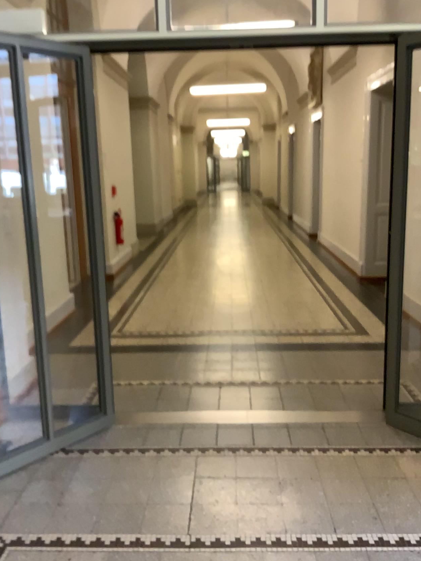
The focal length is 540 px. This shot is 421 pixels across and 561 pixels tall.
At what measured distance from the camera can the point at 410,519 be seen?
7.58 ft

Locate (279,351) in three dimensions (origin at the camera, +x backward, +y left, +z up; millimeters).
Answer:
(-4429, -569, -581)

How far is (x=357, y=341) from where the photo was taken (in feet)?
15.0

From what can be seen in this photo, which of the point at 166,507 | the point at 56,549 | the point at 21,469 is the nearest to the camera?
the point at 56,549

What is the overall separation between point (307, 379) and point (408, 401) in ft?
2.35

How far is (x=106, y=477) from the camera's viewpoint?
106 inches

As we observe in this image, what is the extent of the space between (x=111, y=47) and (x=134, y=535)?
2.38 metres

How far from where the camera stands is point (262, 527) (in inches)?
90.1

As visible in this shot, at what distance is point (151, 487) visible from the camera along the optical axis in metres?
2.59

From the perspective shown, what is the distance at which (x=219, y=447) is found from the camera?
9.63ft

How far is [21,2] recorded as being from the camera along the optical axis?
423 cm

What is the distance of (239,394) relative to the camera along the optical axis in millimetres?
3638

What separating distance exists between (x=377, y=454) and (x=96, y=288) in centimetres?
174

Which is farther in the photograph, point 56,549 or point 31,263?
point 31,263

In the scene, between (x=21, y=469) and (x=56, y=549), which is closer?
(x=56, y=549)

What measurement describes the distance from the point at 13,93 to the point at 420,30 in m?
2.07

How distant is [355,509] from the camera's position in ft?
7.82

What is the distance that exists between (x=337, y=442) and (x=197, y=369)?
55.7 inches

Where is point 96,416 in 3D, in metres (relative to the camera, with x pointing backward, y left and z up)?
(-3.18, 0.67, -0.80)

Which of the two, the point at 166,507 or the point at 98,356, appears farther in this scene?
the point at 98,356

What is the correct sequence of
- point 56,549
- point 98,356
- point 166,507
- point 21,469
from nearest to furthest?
point 56,549, point 166,507, point 21,469, point 98,356

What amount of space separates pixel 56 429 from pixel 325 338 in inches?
98.4

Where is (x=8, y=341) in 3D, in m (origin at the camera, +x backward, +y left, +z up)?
(-3.48, 1.30, -0.39)
